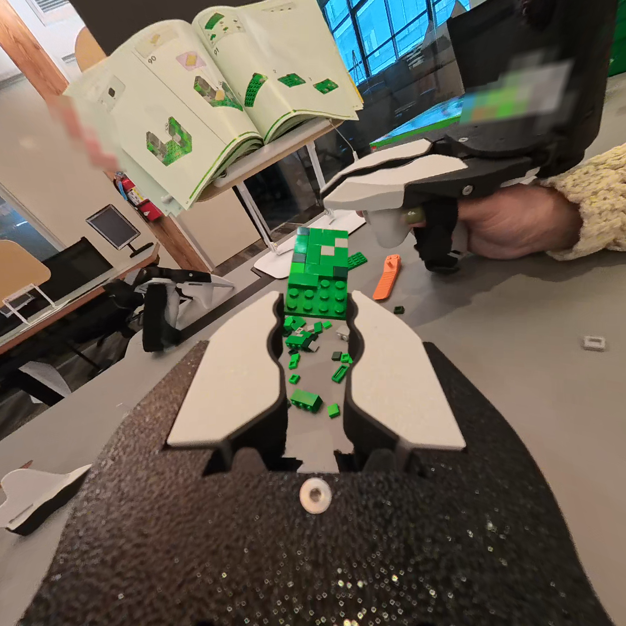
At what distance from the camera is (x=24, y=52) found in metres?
1.562

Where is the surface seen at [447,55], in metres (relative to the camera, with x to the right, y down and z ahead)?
(1.579, -3.011, 3.076)

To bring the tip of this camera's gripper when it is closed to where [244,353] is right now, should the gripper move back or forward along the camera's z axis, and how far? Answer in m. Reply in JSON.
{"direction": "back", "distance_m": 0.056}

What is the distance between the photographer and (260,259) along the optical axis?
54.0 cm

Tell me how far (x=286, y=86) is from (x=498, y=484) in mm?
461

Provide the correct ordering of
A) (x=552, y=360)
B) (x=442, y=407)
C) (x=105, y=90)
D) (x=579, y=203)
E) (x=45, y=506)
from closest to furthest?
(x=442, y=407)
(x=552, y=360)
(x=579, y=203)
(x=45, y=506)
(x=105, y=90)

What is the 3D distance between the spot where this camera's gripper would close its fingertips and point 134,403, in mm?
306

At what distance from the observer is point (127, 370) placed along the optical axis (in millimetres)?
409

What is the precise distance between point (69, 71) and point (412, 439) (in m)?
4.137

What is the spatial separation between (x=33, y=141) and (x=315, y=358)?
156.91 inches

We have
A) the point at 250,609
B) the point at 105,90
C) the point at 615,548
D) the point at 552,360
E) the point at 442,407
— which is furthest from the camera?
the point at 105,90

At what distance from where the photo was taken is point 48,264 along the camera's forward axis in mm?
2072

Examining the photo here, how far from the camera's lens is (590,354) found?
0.147m

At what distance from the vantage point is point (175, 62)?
1.063ft

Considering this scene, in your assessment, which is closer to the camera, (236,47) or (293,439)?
(293,439)

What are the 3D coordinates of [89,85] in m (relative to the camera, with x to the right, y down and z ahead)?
(-0.280, -0.285, 0.330)

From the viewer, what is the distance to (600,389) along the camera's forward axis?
133 millimetres

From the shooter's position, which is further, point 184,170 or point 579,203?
point 184,170

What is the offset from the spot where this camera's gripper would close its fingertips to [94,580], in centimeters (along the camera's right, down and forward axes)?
(-3.4, 4.9, -10.4)

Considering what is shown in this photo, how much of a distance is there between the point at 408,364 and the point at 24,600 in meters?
0.363

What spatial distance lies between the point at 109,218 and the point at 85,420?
256.7 cm

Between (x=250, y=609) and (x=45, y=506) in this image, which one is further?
(x=45, y=506)

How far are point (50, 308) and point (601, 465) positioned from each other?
2086 mm

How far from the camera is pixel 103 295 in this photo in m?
1.459

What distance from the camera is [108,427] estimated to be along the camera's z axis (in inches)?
12.41

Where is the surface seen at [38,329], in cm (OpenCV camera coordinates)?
(-134.7, 7.9, 128.8)

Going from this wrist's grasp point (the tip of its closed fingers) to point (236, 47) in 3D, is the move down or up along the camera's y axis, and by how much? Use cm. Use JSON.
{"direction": "up", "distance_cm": 34.2}
